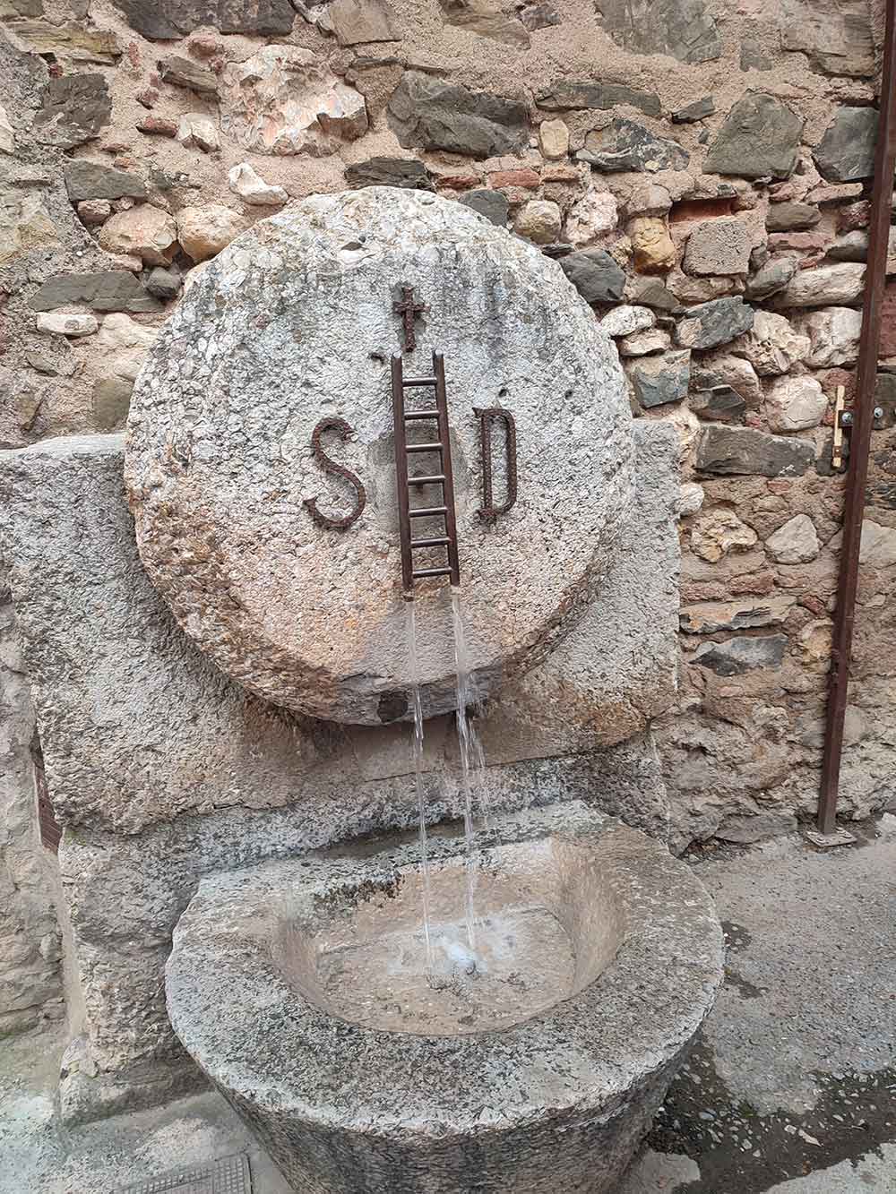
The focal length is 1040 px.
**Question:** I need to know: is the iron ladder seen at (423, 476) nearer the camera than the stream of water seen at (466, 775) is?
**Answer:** Yes.

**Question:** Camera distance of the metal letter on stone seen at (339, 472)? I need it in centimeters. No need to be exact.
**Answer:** Estimated at 180 centimeters.

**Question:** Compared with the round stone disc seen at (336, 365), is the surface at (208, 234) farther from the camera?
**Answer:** Yes.

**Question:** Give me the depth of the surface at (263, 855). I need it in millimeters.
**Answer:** That's 2102 millimeters.

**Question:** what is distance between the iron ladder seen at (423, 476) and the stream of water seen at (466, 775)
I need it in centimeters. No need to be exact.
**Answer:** Looks like 68 centimeters.

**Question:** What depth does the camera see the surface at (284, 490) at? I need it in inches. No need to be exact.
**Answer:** It's 69 inches away.

